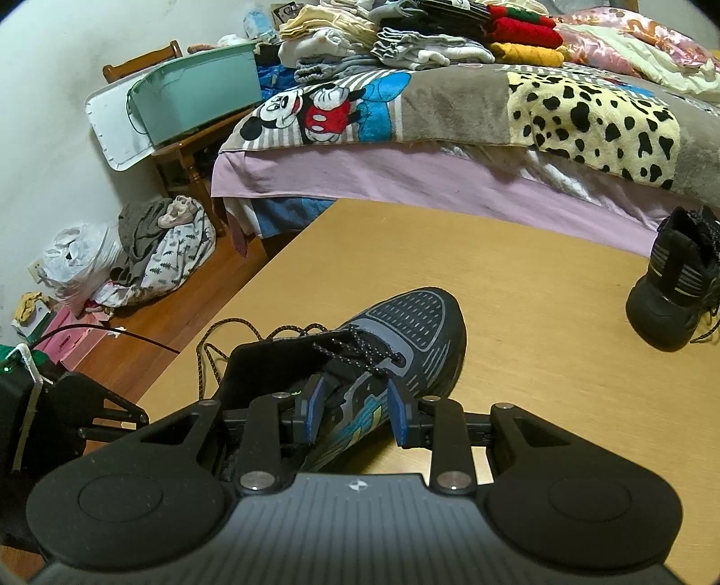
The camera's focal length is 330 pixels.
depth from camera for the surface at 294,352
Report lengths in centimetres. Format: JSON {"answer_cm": 22.2}
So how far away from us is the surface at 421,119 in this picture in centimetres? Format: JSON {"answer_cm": 47.7}
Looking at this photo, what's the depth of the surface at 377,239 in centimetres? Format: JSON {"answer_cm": 46.4}
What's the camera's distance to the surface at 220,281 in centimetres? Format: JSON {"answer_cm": 104.5}
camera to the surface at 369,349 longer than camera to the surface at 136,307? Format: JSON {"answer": false}
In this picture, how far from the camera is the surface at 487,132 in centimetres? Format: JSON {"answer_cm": 43.1}
